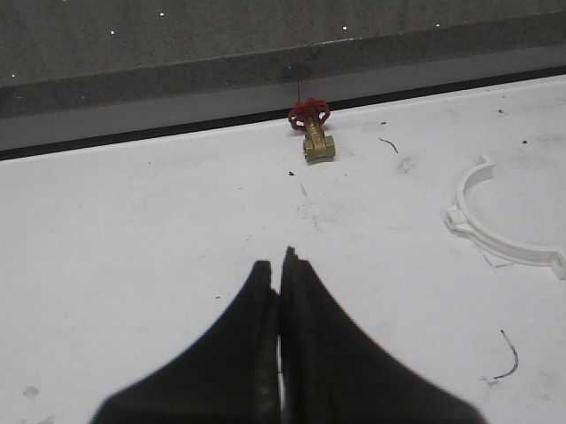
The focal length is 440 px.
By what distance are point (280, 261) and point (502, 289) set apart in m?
0.190

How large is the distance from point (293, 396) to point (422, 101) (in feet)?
1.815

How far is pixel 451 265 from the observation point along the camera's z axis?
0.390 metres

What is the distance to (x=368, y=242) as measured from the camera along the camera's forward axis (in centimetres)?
41.5

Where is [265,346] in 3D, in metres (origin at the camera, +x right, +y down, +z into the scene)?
(-0.003, 0.026, 0.085)

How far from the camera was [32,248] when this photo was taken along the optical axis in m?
0.438

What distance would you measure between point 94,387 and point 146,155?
0.283m

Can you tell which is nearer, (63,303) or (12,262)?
(63,303)

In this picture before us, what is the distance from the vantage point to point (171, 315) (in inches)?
14.73

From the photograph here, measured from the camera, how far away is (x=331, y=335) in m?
0.083

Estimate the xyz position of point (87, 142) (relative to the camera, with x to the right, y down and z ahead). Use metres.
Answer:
(-0.249, -0.089, 0.558)

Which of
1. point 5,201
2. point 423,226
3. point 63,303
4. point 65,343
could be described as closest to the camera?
point 65,343

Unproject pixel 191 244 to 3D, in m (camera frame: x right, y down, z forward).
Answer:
(-0.089, 0.032, 0.428)

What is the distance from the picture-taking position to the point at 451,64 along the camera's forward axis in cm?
55.8

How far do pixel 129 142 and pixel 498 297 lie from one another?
1.463ft

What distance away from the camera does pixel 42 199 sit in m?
0.488

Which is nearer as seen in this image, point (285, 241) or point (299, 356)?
point (299, 356)

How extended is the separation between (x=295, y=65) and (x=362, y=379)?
49.5 cm

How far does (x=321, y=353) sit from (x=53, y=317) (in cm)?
37.2

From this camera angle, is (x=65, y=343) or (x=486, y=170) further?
(x=486, y=170)

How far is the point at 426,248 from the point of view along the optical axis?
40.5cm

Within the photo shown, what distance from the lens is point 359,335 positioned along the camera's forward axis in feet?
0.276

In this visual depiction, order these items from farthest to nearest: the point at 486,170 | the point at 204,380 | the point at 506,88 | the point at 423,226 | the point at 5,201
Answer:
1. the point at 506,88
2. the point at 5,201
3. the point at 486,170
4. the point at 423,226
5. the point at 204,380
